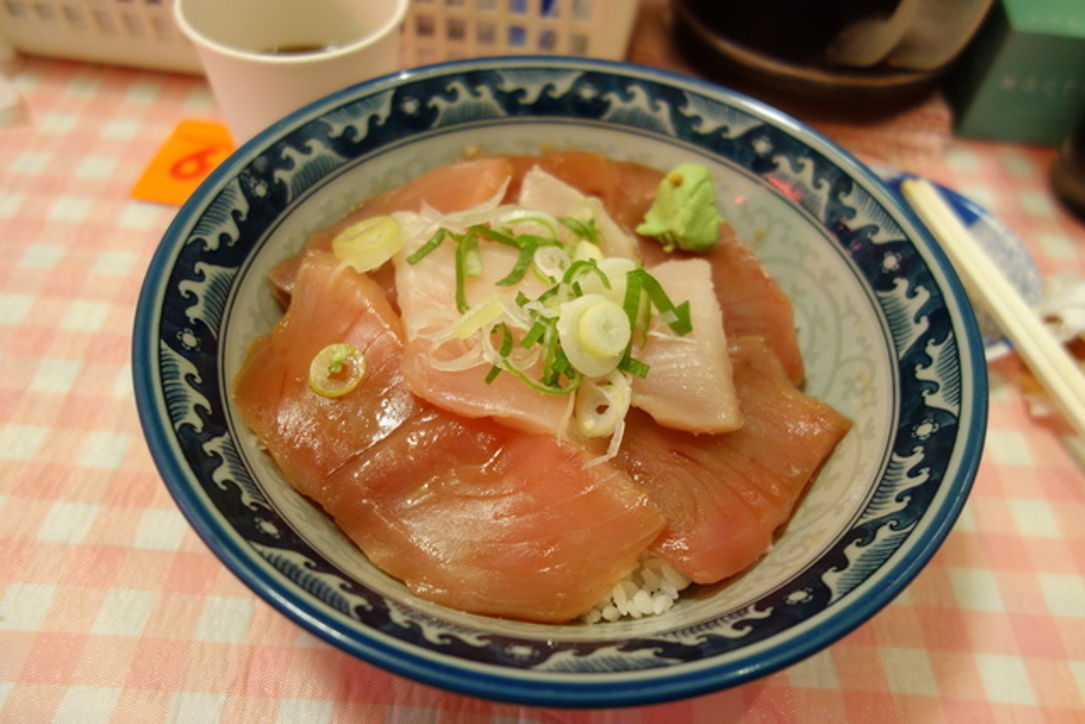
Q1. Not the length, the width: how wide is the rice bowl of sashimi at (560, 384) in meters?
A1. In reality, the rice bowl of sashimi at (560, 384) is 0.197 meters wide.

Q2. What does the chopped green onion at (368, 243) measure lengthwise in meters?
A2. Based on the photo, the length of the chopped green onion at (368, 243) is estimated at 0.018 meters.

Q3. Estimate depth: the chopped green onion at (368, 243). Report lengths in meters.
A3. The estimated depth of the chopped green onion at (368, 243) from the camera is 0.219 meters.

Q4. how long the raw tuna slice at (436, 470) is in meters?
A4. The overall length of the raw tuna slice at (436, 470) works out to 0.094 meters.

